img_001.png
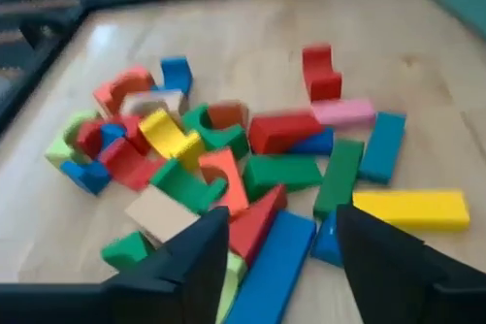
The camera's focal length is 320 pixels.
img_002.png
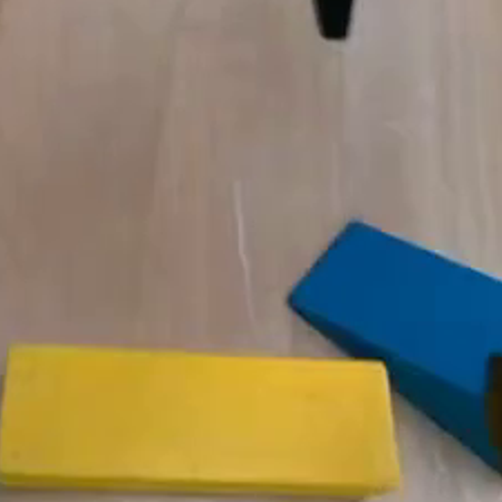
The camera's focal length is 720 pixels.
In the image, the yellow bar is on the left.
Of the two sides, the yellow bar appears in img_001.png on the right.
